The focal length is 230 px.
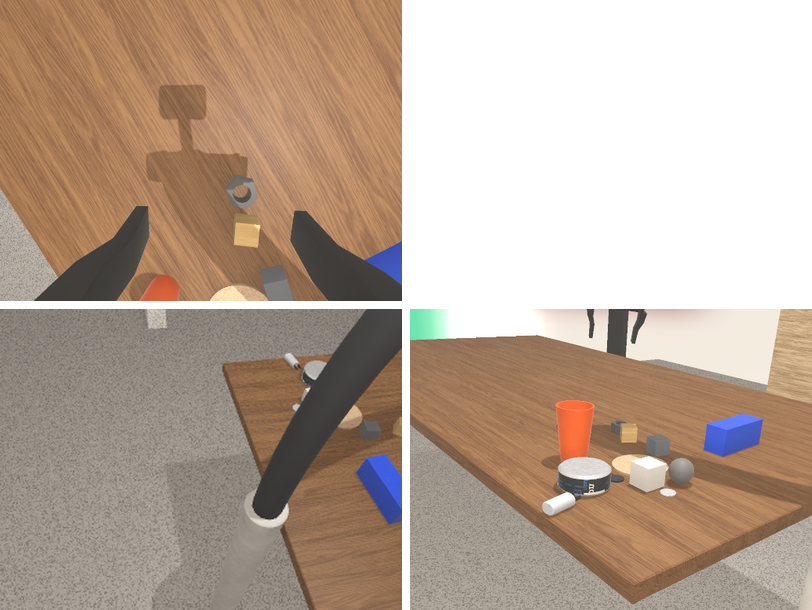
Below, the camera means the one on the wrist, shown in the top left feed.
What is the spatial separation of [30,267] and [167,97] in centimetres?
162.4

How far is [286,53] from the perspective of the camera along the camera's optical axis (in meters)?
0.293

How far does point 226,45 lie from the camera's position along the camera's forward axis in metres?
0.300

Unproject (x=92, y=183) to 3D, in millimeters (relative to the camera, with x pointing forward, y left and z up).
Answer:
(346, 166, -51)

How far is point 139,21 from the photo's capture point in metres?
0.308

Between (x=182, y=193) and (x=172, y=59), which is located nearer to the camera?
(x=172, y=59)

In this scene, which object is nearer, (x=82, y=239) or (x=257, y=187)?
(x=257, y=187)

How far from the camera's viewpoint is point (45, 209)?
360 millimetres

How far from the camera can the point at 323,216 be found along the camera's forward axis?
1.029 feet

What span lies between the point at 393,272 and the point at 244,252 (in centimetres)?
18.0

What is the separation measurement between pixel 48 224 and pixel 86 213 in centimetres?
6.9

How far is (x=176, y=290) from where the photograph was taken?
335mm

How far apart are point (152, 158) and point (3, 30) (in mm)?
289

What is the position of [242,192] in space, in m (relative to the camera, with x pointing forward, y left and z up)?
(0.322, -0.059, -0.060)

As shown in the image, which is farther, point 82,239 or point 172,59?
point 82,239

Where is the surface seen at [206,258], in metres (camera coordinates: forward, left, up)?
(0.341, -0.009, -0.163)

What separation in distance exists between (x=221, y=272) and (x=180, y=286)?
0.069 m

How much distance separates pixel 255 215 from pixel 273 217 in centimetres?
2.4

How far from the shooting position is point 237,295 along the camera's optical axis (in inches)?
13.32

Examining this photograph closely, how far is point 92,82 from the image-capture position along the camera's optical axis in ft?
1.069

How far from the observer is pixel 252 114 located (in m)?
0.307
